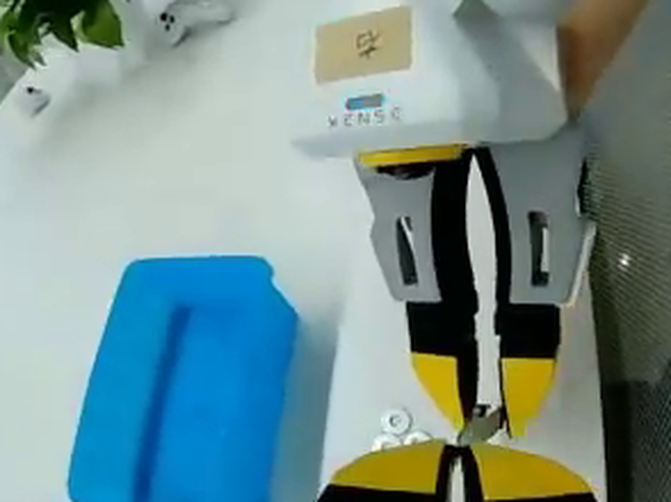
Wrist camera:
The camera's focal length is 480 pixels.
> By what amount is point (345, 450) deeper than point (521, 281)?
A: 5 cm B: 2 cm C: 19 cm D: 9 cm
D
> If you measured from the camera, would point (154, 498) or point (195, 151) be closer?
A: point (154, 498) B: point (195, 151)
A
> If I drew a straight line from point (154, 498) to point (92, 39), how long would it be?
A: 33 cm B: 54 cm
B
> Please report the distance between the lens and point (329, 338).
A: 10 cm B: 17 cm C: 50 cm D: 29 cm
D
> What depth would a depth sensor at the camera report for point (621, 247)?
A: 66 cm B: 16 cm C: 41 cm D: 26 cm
D
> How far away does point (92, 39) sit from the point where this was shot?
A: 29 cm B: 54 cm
B
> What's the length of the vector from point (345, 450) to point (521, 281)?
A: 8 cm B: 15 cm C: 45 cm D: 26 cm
B
